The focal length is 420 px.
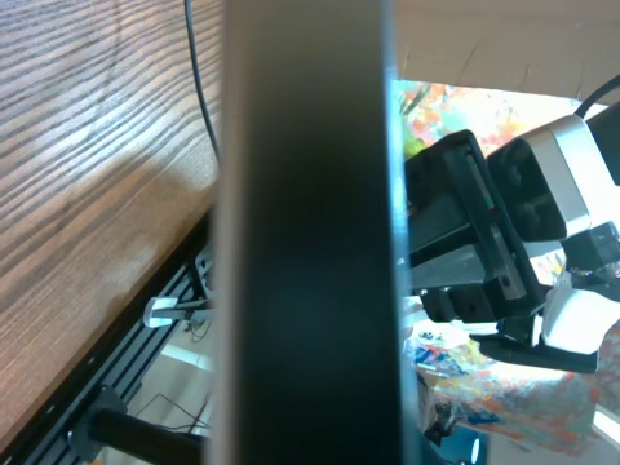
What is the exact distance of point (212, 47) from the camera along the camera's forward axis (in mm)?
405

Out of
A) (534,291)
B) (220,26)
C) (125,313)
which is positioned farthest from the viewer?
(220,26)

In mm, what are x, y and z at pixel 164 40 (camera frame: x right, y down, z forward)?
(-115, -153, 341)

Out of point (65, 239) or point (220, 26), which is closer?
point (65, 239)

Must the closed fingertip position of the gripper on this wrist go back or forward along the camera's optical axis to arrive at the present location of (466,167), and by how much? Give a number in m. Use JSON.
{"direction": "forward", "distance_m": 0.109}

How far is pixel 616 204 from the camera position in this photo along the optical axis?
14.2 cm

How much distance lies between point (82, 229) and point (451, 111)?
7.614 ft

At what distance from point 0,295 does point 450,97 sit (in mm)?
2369

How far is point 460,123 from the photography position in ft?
7.583

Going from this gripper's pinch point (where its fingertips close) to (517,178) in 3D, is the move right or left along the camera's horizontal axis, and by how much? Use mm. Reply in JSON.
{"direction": "right", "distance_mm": 78}

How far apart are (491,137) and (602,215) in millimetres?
2379

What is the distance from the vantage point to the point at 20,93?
0.245 metres

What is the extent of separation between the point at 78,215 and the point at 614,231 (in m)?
0.314

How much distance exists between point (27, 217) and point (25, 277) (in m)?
0.039

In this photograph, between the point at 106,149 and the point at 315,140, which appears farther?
the point at 106,149

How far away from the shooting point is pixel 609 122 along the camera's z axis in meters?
0.206

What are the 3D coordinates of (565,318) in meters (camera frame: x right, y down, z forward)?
(0.239, 0.081, 0.376)

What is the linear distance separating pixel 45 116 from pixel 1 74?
0.033 m

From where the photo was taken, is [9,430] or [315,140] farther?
[9,430]

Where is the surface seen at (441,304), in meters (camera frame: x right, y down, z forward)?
(0.076, 0.041, 0.238)

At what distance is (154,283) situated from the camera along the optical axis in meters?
0.393

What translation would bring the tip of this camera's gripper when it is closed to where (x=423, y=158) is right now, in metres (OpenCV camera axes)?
(0.054, -0.073, 0.122)

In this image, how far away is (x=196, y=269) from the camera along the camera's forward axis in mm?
418

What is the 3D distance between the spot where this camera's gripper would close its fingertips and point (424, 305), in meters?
0.168

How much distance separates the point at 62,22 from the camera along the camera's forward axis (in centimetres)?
25.9

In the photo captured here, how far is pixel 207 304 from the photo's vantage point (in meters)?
0.431

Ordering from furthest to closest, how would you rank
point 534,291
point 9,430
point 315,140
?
point 9,430, point 534,291, point 315,140
